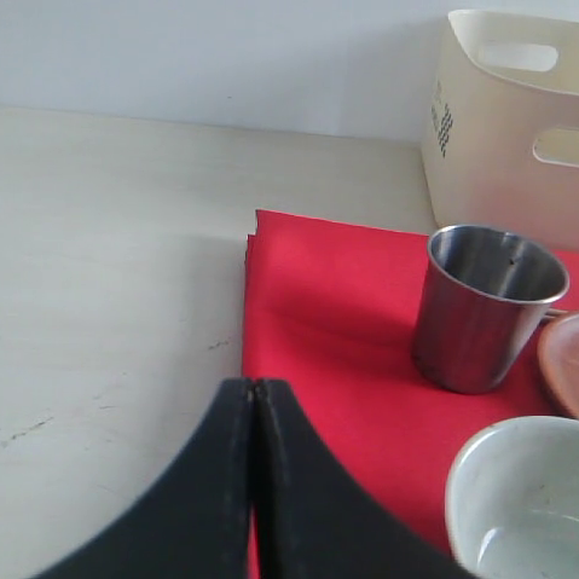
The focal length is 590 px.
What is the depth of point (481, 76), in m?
0.438
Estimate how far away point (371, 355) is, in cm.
38.3
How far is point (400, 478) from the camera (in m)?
0.313
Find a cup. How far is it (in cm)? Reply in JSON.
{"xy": [484, 307], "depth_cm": 31.6}
